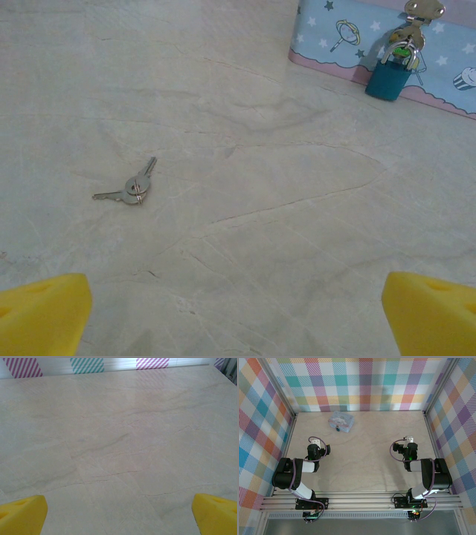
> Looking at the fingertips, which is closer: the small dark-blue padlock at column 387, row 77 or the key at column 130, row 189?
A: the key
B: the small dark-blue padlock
A
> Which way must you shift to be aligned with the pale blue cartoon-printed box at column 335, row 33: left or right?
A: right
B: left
A
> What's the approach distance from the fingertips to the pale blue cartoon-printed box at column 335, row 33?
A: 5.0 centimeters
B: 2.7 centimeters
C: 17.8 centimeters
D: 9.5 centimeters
C
